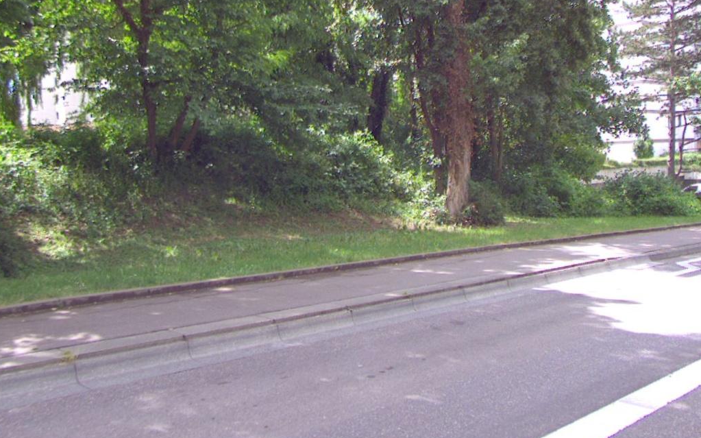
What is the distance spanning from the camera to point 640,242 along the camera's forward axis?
14.1 metres

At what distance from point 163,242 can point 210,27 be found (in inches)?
179

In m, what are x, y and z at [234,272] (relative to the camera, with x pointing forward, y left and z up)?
(8.67, 1.50, -0.66)

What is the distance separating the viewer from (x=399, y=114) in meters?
37.8

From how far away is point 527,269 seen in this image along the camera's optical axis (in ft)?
32.2

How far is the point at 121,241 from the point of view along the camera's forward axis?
1186 centimetres

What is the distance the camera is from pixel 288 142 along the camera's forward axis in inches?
644

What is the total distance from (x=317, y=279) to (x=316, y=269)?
753mm

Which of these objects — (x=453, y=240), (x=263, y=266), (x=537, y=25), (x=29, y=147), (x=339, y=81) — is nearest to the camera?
(x=263, y=266)

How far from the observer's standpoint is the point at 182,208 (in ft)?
46.1

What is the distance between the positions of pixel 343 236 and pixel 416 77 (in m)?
4.99

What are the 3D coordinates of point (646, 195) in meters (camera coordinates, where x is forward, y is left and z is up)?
(25.06, -10.27, 0.83)

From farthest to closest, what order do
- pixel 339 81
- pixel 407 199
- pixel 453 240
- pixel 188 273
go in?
pixel 339 81
pixel 407 199
pixel 453 240
pixel 188 273

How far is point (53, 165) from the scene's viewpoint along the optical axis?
557 inches

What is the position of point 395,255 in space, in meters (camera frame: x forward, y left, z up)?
(10.63, -0.66, -0.53)

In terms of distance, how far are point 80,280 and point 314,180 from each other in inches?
382

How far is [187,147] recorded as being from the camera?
56.7 feet

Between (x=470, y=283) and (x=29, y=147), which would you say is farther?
(x=29, y=147)

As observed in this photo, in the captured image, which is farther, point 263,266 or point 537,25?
point 537,25

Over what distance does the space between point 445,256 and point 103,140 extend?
9193 mm

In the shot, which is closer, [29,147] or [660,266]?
[660,266]

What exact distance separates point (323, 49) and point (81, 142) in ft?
53.7

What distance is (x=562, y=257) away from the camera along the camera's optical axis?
36.8 feet
